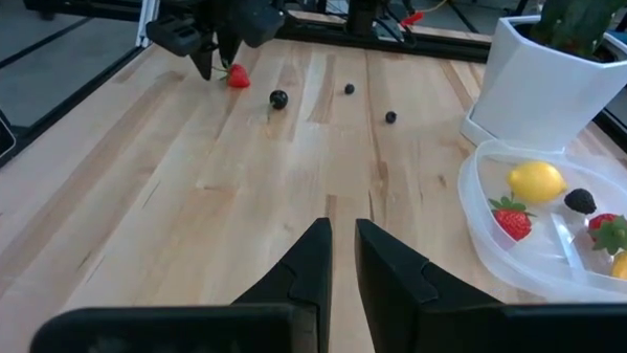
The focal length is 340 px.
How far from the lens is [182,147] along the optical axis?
381mm

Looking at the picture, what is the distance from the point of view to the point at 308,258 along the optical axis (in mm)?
77

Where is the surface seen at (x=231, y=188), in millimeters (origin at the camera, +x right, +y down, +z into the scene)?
(-81, 11, 341)

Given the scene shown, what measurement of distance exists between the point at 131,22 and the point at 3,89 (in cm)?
204.6

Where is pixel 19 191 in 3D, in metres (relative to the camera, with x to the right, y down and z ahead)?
(-0.267, 0.013, 0.311)

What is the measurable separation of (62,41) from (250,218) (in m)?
3.092

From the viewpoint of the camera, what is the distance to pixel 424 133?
0.447 meters

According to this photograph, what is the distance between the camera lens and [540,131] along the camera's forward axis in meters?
0.381

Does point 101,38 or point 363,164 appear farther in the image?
point 101,38

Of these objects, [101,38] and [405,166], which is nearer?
[405,166]

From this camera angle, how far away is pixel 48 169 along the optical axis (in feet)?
1.101

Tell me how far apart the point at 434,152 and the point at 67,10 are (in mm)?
732

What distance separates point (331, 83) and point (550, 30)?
0.927ft

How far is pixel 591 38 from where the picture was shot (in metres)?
0.342

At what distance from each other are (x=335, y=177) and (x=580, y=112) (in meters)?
0.269

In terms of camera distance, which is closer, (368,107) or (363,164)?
(363,164)

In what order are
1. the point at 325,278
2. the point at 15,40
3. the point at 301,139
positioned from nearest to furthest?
the point at 325,278
the point at 301,139
the point at 15,40

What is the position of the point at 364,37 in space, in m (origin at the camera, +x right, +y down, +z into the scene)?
(0.097, -0.263, 0.645)

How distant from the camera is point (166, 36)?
0.341 m

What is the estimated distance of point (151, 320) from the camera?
35 mm

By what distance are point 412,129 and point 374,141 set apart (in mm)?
68

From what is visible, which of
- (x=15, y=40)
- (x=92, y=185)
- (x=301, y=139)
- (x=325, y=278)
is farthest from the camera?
(x=15, y=40)

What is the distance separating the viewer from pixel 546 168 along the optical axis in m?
0.344
